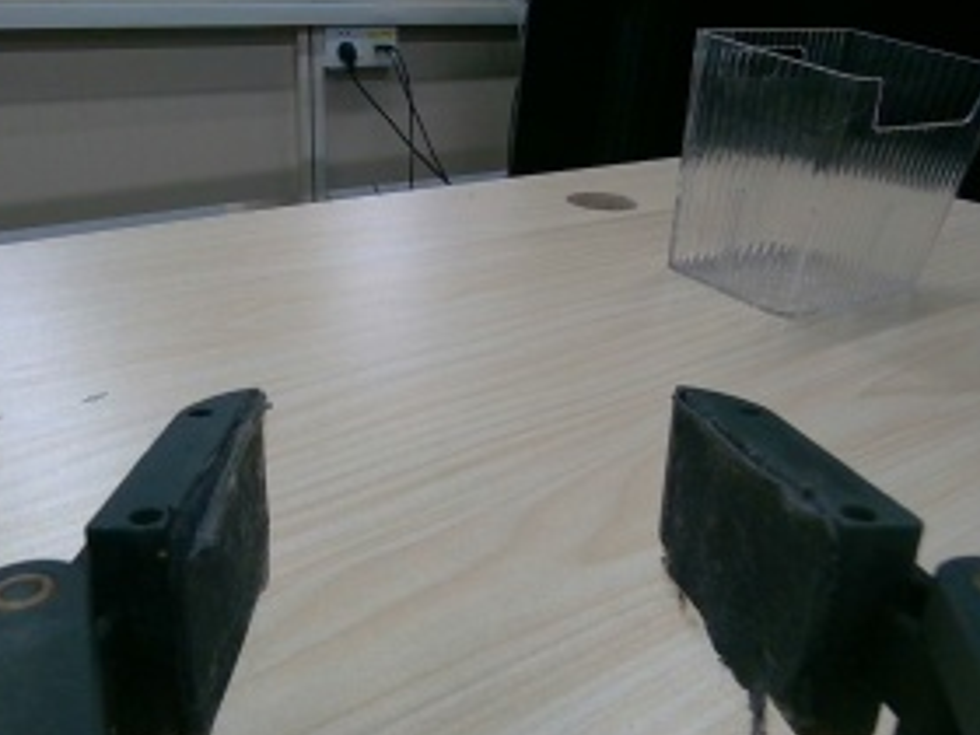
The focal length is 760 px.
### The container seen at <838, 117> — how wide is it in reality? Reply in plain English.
I'd estimate 12.3 centimeters.

